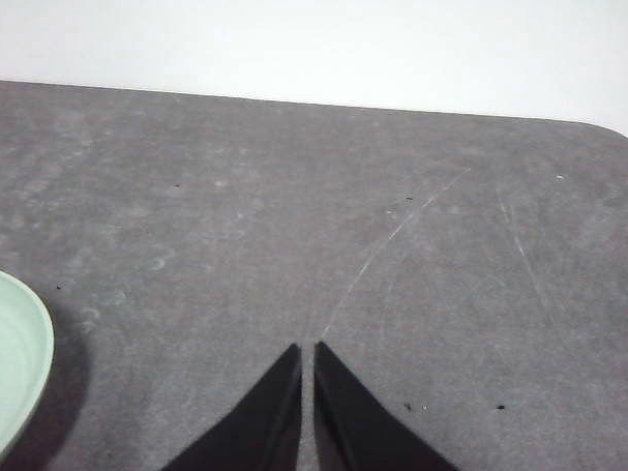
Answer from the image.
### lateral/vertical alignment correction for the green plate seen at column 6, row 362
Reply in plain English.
It needs 6.5 inches to the left and 3.2 inches down.

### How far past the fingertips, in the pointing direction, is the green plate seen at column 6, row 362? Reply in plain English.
Still 4.5 inches.

